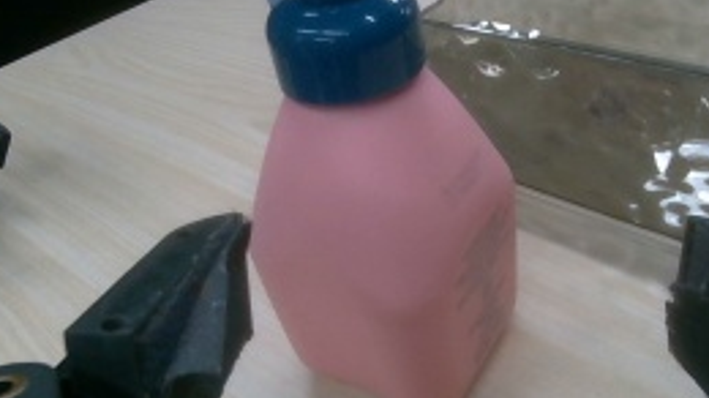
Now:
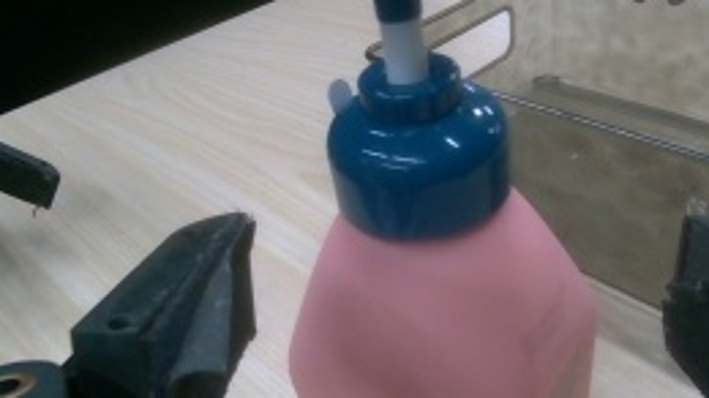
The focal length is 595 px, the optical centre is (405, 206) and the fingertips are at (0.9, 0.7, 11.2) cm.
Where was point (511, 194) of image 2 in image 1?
[423, 69]
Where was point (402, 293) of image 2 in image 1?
[338, 153]
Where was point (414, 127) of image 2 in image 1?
[337, 6]
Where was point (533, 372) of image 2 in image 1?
[455, 218]
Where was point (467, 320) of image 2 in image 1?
[394, 172]
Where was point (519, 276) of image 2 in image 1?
[436, 135]
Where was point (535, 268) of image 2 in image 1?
[451, 131]
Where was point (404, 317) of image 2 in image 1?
[342, 174]
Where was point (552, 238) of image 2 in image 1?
[463, 111]
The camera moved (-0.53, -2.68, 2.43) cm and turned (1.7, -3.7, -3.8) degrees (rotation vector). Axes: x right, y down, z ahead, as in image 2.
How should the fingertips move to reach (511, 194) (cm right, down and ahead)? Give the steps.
In image 1: (423, 69)
Lens distortion: small
Corrected for the turn = (423, 69) rotated by (-1.7, 3.7, 3.8) degrees = (470, 90)
Shift in y = 90 − 194 = -104 px
Pixels from centre = 90 − 206 = -116 px
Depth = (focal length × move down − pixels from centre × move ahead) ÷ shift = (595 × (-2.68) − (-116) × 2.43) ÷ (-104) = (-1594.6 − (-281.88)) ÷ (-104) = -1312.72 ÷ (-104) = 12.6 cm
Right of the camera = (x − centre x) × depth ÷ focal length = (511 − 405) × 12.6 ÷ 595 = 2.2 cm
Down from the camera = (y − centre y) × depth ÷ focal length = (194 − 206) × 12.6 ÷ 595 = -0.3 cm
From the fingertips = (right, down, depth) − fingertips = (2.2, -0.3, 12.6) − (0.9, 0.7, 11.2) = (1.3, -1.0, 1.4) cm
Between the fingers? no
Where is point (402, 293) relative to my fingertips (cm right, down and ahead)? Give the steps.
In image 1: (338, 153)
Lens distortion: small
Corrected for the turn = (338, 153) rotated by (-1.7, 3.7, 3.8) degrees = (380, 168)
Shift in y = 168 − 293 = -125 px
Pixels from centre = 168 − 206 = -38 px
Depth = (focal length × move down − pixels from centre × move ahead) ÷ shift = (595 × (-2.68) − (-38) × 2.43) ÷ (-125) = (-1594.6 − (-92.34)) ÷ (-125) = -1502.26 ÷ (-125) = 12.0 cm
Right of the camera = (x − centre x) × depth ÷ focal length = (402 − 405) × 12.0 ÷ 595 = -0.1 cm
Down from the camera = (y − centre y) × depth ÷ focal length = (293 − 206) × 12.0 ÷ 595 = 1.8 cm
From the fingertips = (right, down, depth) − fingertips = (-0.1, 1.8, 12.0) − (0.9, 0.7, 11.2) = (-1.0, 1.1, 0.8) cm
Between the fingers? maybe
